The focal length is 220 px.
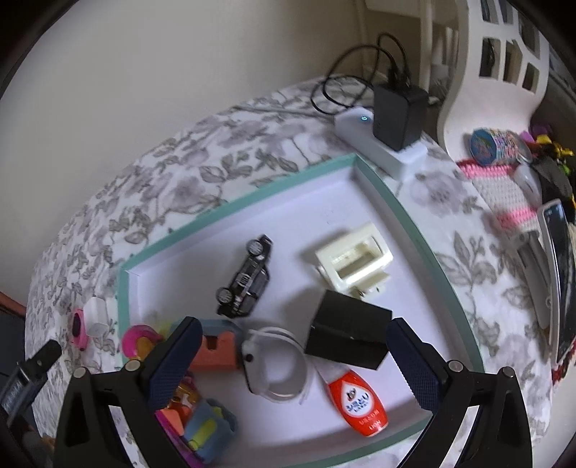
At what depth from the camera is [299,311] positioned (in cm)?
17.4

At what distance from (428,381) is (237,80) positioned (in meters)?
0.508

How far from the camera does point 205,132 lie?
33.4cm

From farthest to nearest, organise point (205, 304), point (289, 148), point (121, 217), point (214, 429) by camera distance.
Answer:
point (121, 217) > point (289, 148) > point (205, 304) > point (214, 429)

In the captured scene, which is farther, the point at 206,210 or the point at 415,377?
the point at 206,210

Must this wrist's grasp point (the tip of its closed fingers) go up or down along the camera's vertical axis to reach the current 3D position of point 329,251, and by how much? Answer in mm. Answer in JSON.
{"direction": "up", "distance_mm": 38}

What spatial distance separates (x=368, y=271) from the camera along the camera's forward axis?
0.492 ft

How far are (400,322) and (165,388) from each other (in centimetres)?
10.6

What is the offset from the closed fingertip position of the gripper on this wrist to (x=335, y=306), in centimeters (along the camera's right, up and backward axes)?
(2.7, 0.3, -1.0)

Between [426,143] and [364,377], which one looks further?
[426,143]

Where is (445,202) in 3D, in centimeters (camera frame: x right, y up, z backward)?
(16.0, 5.3, -18.7)

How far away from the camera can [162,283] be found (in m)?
0.215

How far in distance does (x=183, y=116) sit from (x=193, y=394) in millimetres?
476

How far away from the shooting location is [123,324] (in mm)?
178

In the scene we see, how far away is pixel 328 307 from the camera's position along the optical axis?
138 mm

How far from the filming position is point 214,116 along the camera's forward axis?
358mm

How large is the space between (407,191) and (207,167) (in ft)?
0.849

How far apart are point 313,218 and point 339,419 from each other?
0.577ft

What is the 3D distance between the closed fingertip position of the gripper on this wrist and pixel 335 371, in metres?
0.052

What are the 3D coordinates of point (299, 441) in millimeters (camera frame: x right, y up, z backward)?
(6, -147, -127)

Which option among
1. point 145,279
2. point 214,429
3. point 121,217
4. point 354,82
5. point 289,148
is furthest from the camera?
point 354,82

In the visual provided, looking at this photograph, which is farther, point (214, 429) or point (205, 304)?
point (205, 304)

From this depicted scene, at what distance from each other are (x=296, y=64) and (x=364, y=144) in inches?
12.08

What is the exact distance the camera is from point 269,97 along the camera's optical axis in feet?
1.136

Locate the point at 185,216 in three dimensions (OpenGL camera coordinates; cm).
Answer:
(-13.0, 4.6, -24.8)

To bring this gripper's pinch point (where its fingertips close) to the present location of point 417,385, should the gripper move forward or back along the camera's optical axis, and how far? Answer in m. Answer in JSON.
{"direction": "back", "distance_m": 0.062}

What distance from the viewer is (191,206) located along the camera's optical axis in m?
0.253
